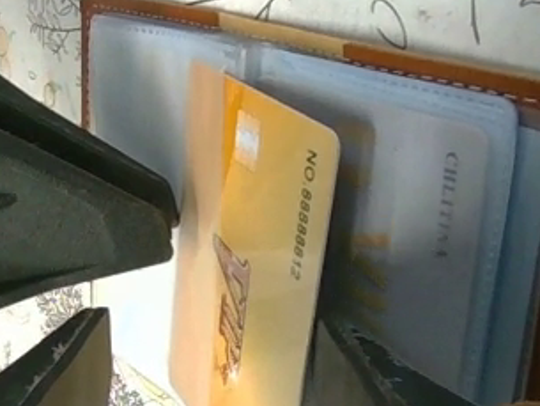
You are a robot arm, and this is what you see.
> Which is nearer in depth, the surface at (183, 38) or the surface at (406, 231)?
the surface at (406, 231)
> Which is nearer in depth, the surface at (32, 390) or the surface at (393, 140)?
the surface at (32, 390)
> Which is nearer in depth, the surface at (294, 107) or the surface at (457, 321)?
the surface at (457, 321)
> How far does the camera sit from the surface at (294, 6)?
approx. 15.5 cm
